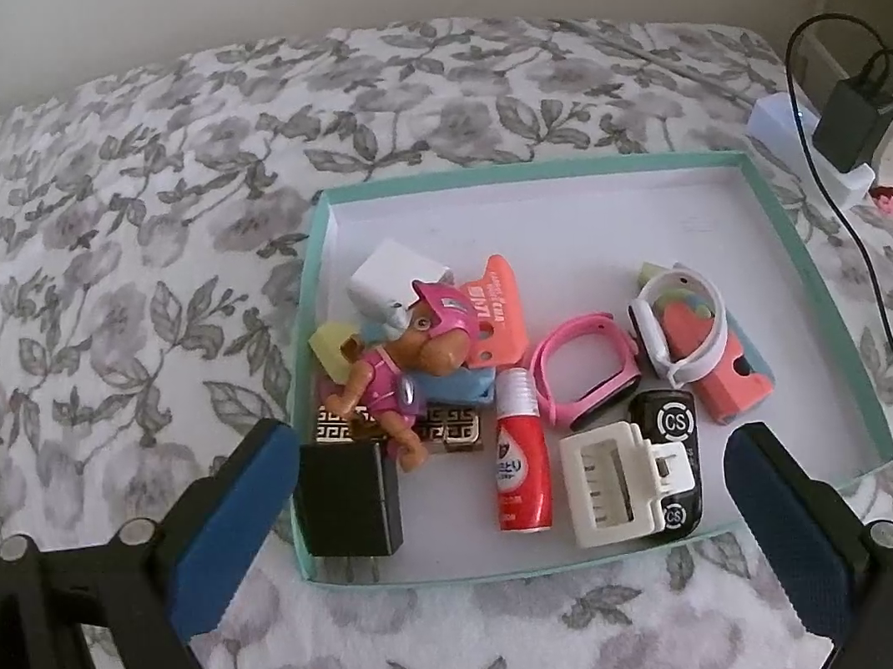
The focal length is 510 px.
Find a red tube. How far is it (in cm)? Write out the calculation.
Location: (521, 470)
Endpoints: (496, 451), (547, 448)
Apparent size = √((547 - 496)² + (451 - 448)²) = 51 px
True size ≈ 2.2 cm
Depth = focal length · true size / apparent size = 510 · 2.2 / 51 = 22.0 cm
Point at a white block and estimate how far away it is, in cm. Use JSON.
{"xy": [390, 274], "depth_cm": 27.1}
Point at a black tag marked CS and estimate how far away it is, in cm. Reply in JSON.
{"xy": [673, 420], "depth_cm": 21.7}
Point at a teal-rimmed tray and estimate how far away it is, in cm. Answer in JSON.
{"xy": [808, 274], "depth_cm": 27.6}
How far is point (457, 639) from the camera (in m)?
0.18
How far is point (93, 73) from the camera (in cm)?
52.9
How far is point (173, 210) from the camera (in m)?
0.34
